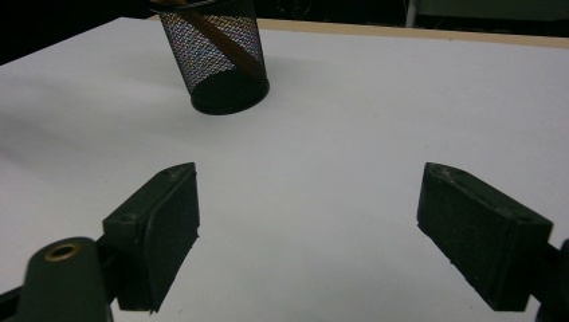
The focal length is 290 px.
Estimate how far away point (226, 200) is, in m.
0.20
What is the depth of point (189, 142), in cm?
25.5
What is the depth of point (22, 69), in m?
0.44
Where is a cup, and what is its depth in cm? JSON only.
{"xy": [210, 26], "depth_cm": 22.6}
